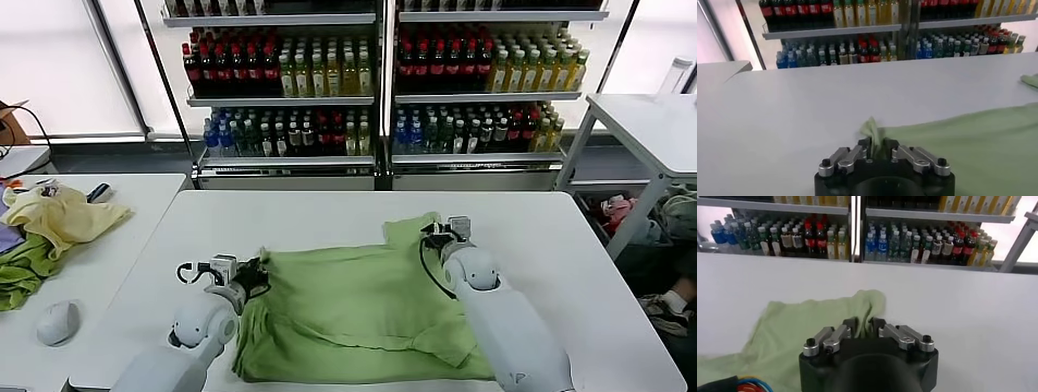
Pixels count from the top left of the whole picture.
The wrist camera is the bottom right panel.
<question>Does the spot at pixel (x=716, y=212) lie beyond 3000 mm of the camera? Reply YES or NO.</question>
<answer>NO</answer>
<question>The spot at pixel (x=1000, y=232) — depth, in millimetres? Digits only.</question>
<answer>1568</answer>
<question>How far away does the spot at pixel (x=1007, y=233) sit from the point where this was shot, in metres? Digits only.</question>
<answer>1.618</answer>
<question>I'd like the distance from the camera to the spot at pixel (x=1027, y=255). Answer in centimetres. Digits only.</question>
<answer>185.8</answer>
